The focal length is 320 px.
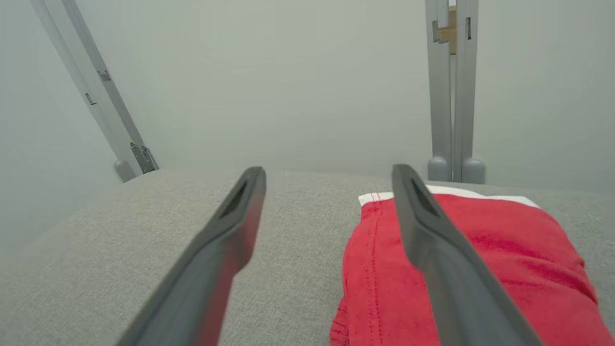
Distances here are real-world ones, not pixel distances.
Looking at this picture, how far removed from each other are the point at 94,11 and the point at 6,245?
67.0 centimetres

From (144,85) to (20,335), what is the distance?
0.816m

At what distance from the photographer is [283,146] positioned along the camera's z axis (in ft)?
2.720

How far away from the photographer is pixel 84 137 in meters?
0.940

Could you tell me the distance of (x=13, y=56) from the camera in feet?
2.541

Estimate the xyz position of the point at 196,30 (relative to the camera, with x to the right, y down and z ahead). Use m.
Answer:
(-0.271, -0.347, 0.756)

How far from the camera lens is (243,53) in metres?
0.728

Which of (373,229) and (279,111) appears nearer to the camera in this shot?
(373,229)

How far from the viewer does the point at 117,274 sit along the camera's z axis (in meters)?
0.338

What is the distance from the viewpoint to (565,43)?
1.454 ft

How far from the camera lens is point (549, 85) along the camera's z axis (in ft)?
1.584

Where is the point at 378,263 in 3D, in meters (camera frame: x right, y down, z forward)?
(0.046, 0.057, 0.206)

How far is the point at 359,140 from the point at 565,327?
1.852 ft

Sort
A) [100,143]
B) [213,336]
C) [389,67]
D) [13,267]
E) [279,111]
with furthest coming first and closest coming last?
[100,143]
[279,111]
[389,67]
[13,267]
[213,336]

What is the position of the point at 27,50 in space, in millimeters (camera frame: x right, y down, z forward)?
(-727, -317, 797)

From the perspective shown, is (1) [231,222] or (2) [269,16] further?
(2) [269,16]

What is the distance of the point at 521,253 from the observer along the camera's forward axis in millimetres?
199

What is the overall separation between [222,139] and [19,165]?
508mm

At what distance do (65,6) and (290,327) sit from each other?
110.1 centimetres

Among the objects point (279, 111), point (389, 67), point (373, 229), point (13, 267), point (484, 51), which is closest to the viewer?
point (373, 229)

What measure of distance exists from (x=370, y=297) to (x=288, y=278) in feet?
0.337

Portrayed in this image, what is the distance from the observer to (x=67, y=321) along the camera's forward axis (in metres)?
0.300

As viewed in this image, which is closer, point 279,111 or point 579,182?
point 579,182
